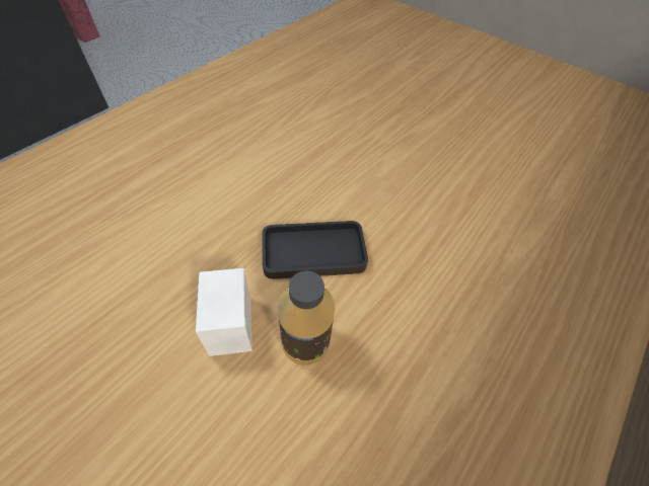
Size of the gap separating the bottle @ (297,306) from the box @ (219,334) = 1.2 inches
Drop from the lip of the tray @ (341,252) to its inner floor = 0.5 inches
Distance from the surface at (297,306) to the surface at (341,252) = 6.9 inches
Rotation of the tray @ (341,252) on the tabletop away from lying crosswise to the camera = 6°
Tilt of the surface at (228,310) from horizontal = 0°
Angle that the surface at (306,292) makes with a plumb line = 90°
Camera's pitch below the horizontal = 54°
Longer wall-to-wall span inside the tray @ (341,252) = 4.8 inches
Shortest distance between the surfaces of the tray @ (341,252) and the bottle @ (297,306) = 2.2 inches
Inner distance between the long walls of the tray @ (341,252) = 2.5 inches
